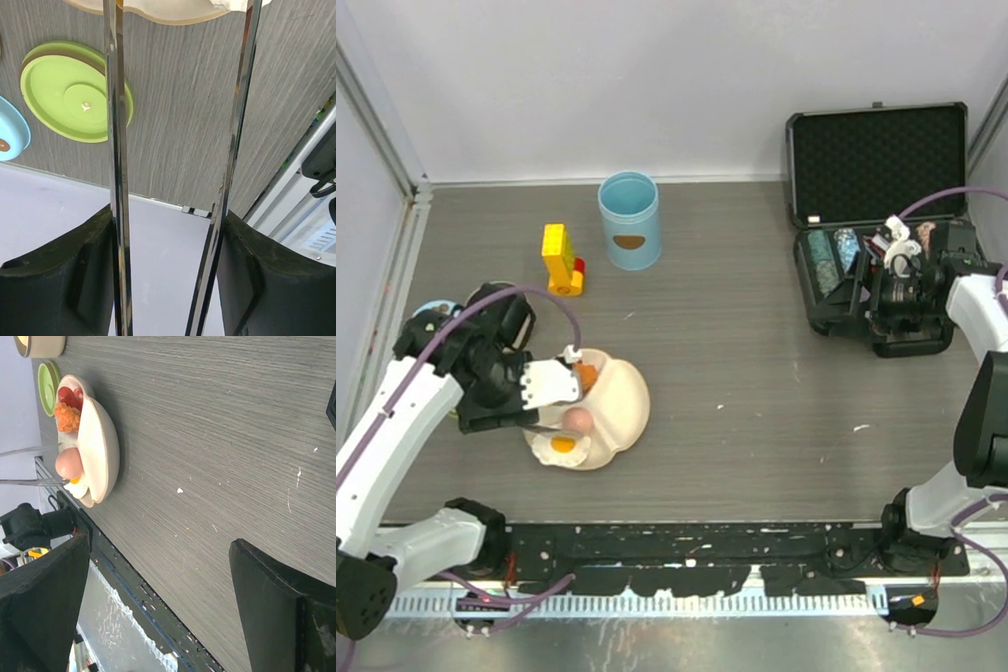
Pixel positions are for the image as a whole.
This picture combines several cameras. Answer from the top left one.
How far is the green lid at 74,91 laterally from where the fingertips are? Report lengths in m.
Roughly 0.091 m left.
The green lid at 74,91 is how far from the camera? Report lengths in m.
The depth is 0.289 m.
